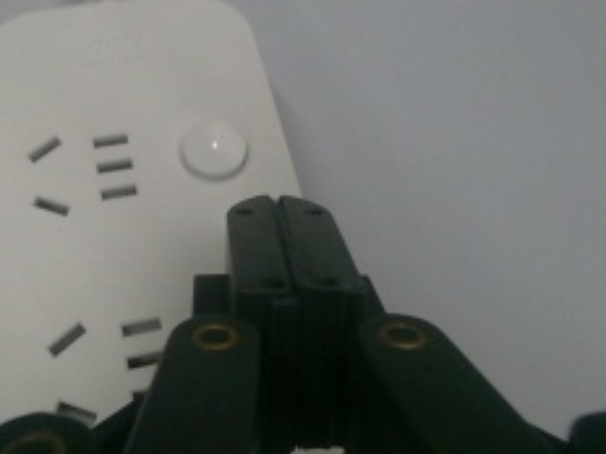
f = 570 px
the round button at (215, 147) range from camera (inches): 4.8
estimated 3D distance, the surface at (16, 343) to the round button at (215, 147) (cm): 5.7
